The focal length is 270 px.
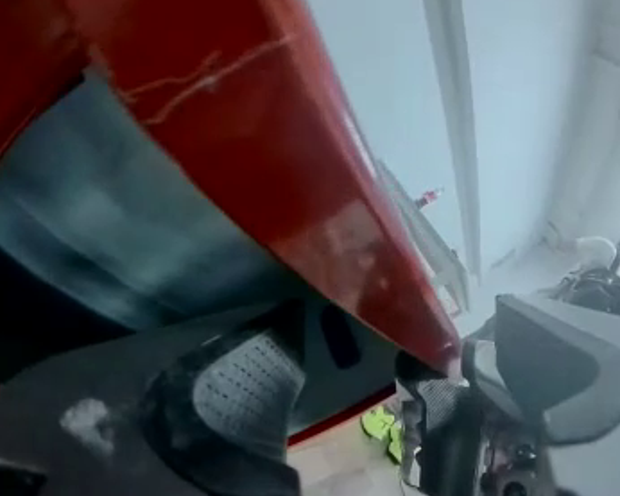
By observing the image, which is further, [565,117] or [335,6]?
[565,117]

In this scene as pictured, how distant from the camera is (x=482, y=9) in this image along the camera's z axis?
0.86m

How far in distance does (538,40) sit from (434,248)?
1.63 metres

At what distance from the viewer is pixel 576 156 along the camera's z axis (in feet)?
6.74

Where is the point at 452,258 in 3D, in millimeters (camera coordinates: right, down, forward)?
(672, 80, 1211)

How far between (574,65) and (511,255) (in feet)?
10.82

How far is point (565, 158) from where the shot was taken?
2.14 m

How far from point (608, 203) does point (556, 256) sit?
1.73 meters

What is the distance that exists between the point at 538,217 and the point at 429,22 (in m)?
3.51

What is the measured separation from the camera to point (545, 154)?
77.88 inches

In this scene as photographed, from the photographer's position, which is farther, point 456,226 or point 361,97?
point 456,226

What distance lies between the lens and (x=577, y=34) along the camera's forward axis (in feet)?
3.12

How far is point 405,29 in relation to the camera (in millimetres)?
1054

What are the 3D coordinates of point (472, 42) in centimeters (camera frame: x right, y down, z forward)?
(85.0, -112.6, 101.9)

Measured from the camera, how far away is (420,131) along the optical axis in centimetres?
161.6

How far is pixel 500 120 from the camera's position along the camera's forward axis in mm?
1516

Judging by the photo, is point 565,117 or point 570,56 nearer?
point 570,56

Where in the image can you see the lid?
[206, 18]
